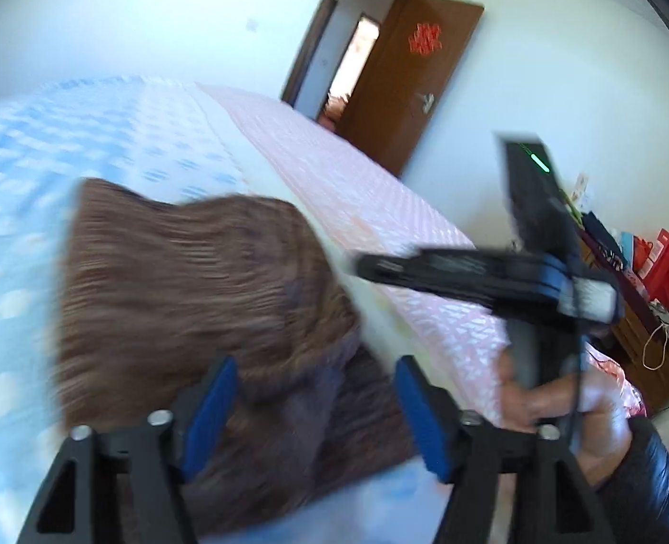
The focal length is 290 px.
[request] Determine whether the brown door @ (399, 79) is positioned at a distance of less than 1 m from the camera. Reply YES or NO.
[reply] NO
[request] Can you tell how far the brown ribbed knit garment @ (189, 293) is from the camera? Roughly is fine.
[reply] About 0.17 m
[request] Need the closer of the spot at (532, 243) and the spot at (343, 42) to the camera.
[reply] The spot at (532, 243)
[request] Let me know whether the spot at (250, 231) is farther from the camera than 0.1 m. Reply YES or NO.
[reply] YES
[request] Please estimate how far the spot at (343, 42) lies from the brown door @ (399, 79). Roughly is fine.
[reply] About 2.09 m
